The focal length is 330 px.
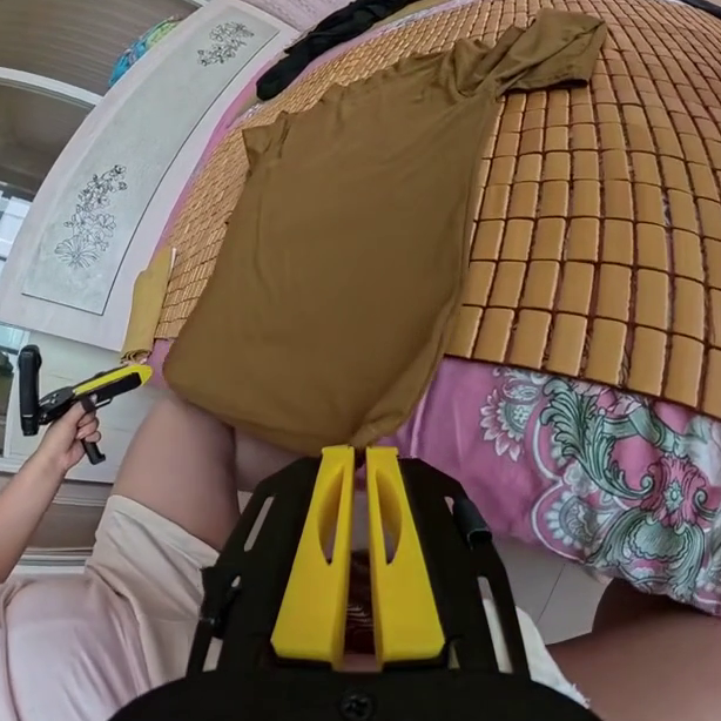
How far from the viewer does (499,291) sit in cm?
22.6

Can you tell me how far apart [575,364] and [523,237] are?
0.352 feet

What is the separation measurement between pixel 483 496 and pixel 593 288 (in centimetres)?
15.6

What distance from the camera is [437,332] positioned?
24.1cm

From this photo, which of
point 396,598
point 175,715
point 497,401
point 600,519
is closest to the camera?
point 175,715

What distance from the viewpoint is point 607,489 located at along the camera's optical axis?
0.146 m

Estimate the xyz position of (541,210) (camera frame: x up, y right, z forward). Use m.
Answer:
(0.122, 0.135, 0.225)

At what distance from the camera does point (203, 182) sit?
0.978 m

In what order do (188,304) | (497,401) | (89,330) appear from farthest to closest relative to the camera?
(89,330) → (188,304) → (497,401)

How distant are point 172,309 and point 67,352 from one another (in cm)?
66.1

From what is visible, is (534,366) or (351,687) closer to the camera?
(351,687)

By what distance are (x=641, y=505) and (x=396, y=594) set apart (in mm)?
170

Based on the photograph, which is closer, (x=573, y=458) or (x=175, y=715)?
(x=175, y=715)

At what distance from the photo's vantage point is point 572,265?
0.643 ft

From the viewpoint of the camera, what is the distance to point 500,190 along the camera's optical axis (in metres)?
0.255

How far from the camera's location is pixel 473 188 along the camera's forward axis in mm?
270

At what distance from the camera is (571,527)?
16.2cm

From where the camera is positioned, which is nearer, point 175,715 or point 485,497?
point 175,715

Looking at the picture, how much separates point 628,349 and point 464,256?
0.138 metres

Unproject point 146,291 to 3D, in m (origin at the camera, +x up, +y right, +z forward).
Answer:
(0.233, -0.615, 0.853)

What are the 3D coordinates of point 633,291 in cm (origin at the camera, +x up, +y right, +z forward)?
(5.4, 16.6, 16.5)

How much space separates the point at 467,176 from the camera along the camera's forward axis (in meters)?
0.272

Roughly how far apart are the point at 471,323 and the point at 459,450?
0.090 m
